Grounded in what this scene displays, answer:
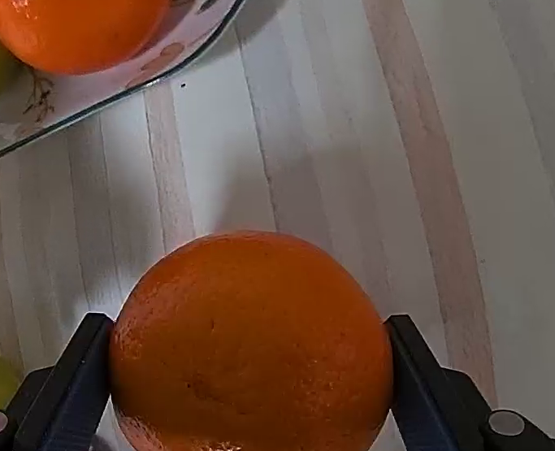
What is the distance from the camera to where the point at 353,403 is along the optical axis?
89 mm

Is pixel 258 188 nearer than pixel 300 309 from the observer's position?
No

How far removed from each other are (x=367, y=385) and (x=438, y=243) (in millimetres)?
65

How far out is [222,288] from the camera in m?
0.092

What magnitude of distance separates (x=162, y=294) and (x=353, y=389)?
0.040m

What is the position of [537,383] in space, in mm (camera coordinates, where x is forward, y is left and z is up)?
(132, -79, -48)

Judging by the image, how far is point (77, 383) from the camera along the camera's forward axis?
0.085 m

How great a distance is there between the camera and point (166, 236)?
0.560 ft

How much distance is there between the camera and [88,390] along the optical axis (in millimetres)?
90

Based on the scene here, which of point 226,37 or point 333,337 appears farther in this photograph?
point 226,37

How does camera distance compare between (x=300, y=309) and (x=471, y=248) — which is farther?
(x=471, y=248)

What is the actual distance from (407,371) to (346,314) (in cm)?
1.7

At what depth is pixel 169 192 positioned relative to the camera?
0.561 ft

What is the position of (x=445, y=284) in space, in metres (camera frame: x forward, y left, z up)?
(0.142, -0.050, -0.018)

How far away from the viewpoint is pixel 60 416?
75mm

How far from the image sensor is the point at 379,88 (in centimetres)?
15.0

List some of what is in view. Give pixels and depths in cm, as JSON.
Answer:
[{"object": "plate", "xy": [88, 97], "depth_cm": 15.5}]

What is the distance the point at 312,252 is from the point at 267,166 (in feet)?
0.211
